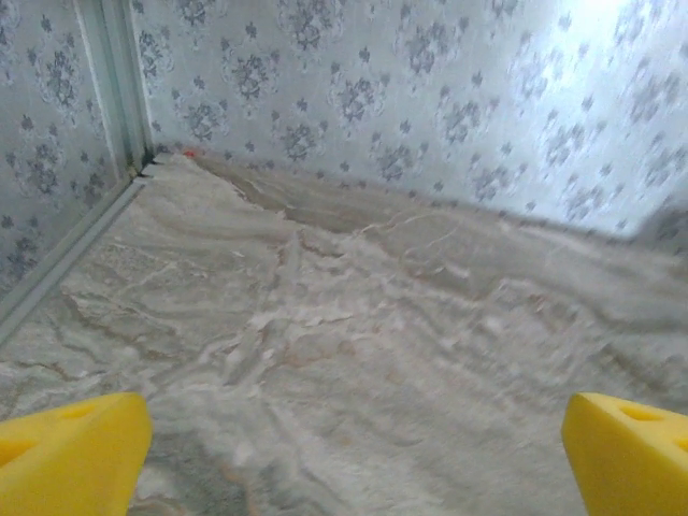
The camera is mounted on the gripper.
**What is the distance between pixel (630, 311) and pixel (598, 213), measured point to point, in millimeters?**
around 137 millimeters

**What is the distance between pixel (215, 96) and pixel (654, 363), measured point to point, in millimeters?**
around 519 millimeters

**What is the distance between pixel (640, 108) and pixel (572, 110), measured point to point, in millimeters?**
around 65 millimeters

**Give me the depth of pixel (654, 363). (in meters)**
around 0.379 meters

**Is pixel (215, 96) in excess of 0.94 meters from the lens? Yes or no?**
no

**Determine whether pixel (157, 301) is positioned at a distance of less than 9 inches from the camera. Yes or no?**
no

